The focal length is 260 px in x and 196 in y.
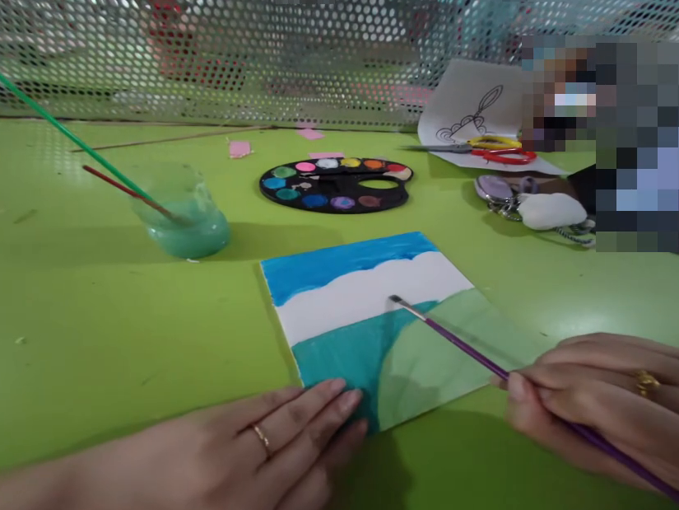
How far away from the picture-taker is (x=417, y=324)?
0.209m

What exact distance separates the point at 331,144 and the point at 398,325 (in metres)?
0.385

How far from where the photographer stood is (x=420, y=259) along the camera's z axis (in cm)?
26.4

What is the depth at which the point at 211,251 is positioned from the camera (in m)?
0.240

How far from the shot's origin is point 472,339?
0.681ft

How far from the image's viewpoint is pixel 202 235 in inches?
8.90

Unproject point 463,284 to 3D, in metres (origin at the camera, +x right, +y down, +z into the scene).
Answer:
(0.117, 0.037, 0.251)

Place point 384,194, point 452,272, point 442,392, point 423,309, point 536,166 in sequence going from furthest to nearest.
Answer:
1. point 536,166
2. point 384,194
3. point 452,272
4. point 423,309
5. point 442,392

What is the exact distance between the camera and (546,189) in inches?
15.79

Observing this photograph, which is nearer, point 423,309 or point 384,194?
point 423,309

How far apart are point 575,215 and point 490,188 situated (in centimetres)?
10.3

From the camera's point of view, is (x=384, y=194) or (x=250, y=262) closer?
(x=250, y=262)

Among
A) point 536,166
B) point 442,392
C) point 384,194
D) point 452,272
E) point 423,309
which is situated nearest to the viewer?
point 442,392

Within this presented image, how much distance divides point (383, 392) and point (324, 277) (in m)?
0.120

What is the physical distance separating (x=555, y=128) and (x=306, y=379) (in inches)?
23.66

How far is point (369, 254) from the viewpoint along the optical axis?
25.8 centimetres

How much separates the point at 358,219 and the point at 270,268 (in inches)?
5.13

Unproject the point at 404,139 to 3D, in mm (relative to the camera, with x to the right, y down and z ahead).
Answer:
(113, -270, 466)

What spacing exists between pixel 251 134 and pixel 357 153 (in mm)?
178

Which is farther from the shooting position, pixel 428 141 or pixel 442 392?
pixel 428 141

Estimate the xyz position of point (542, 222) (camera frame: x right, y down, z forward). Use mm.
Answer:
(232, -48, 309)

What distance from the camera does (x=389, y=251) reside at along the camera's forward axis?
10.41 inches

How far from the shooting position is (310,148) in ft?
1.328
